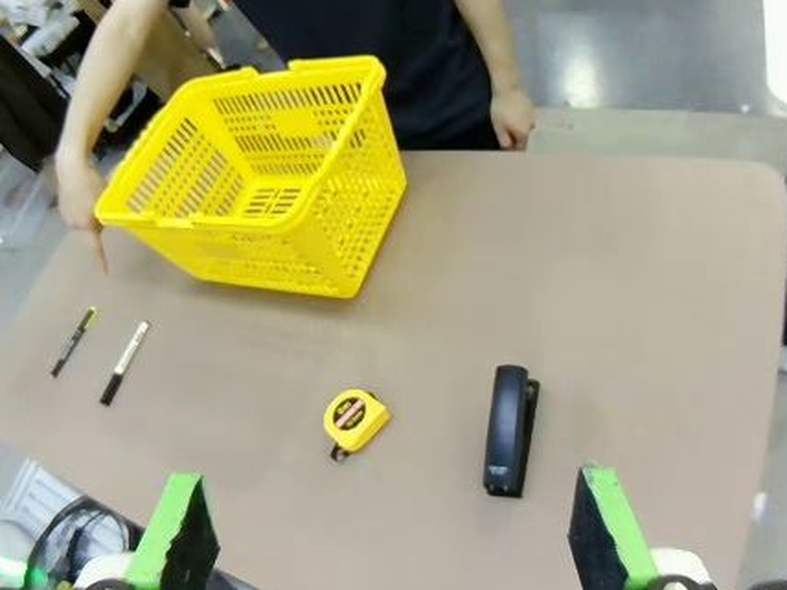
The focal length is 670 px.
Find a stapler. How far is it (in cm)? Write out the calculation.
Position in the image: (510, 429)
Opposite edges: (500, 497), (519, 366)
Size in the image = sqrt((519 - 500)**2 + (497 - 366)**2) = 132 px
Real size ~ 12.0 cm
Depth = focal length * real size / size in the image = 670 * 12.0 / 132 = 60.9 cm
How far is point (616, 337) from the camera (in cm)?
63.1
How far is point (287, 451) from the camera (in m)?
0.709
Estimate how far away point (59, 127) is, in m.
2.280
